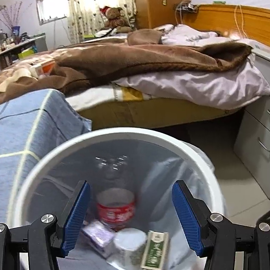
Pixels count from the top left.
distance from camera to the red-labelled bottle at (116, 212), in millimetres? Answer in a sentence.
From the lens, the red-labelled bottle at (116, 212) is about 234 millimetres away.
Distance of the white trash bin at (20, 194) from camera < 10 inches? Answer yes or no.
Yes.
